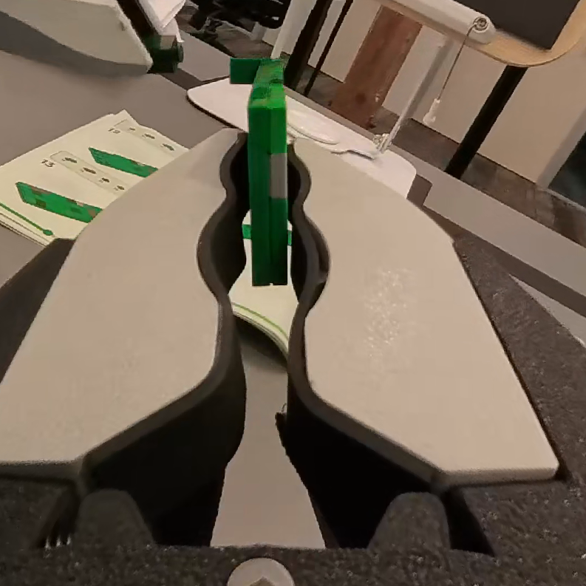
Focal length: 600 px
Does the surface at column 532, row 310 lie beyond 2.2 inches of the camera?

Yes

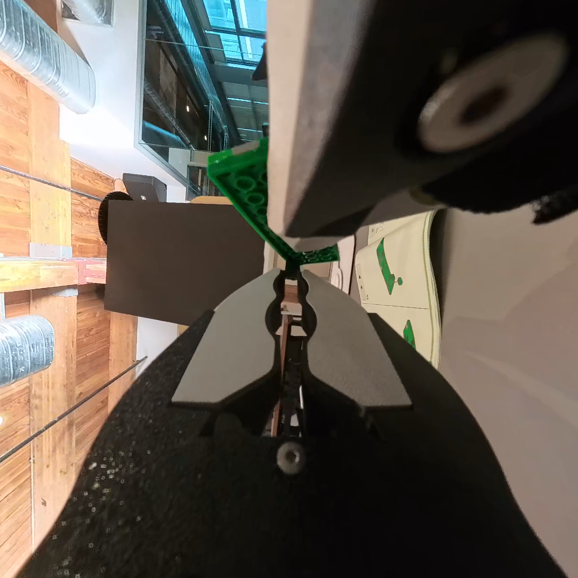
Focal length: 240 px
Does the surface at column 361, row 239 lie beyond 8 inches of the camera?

Yes

